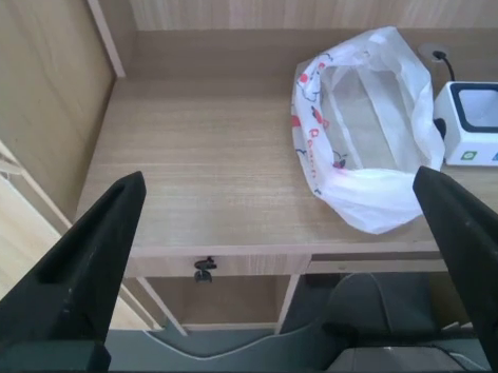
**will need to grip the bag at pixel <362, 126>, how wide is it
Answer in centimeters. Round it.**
That'd be about 21 centimeters.

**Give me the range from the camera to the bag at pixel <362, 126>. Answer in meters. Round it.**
Looks like 0.55 meters.

